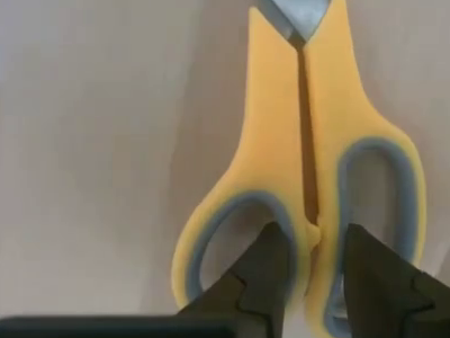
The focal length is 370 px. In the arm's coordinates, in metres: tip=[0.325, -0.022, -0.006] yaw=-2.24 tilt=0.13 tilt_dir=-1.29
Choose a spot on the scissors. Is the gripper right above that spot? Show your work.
Scissors: pixel (295, 14)
Where the gripper would land: (309, 255)
Offset right in the image ≈ -0.006 m
Offset up in the image ≈ 0.067 m
Image right, in the arm's axes = (cos(yaw), sin(yaw)) = (cos(-2.24), sin(-2.24)) = (-0.620, -0.784)
Image up, in the arm's axes = (-sin(yaw), cos(yaw)) = (0.784, -0.620)
Move = offset right * image right + offset up * image up = -0.006 * (-0.620, -0.784) + 0.067 * (0.784, -0.620) = (0.056, -0.037) m
Target = tip + move = (0.325, -0.022) + (0.056, -0.037) = (0.381, -0.059) m
Distance to move = sqrt(0.056^2 + (-0.037)^2) = 0.067 m
Lined up (within 0.02 m)? 0.067 >= 0.02, so no
